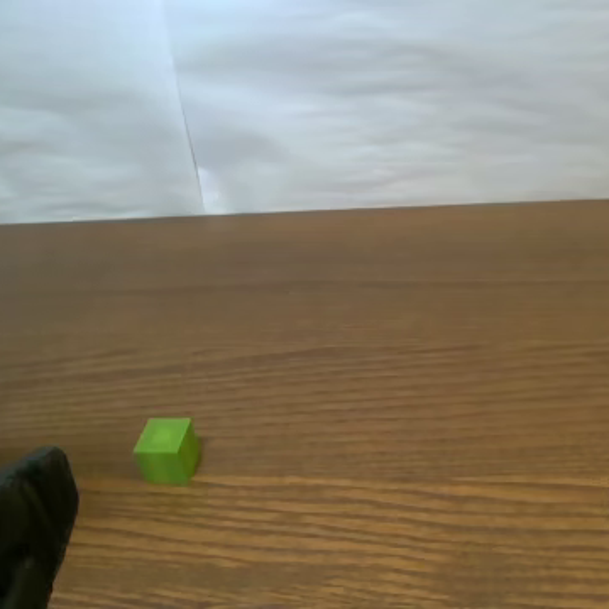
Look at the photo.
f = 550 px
Q: Tell me the distance from the camera to the green cube. Answer in a sentence.
A: From the look of it, the green cube is 307 millimetres from the camera.
Q: I'm about to grab the green cube. How wide is it? Answer in a sentence.
A: The width across the green cube works out to 37 millimetres.
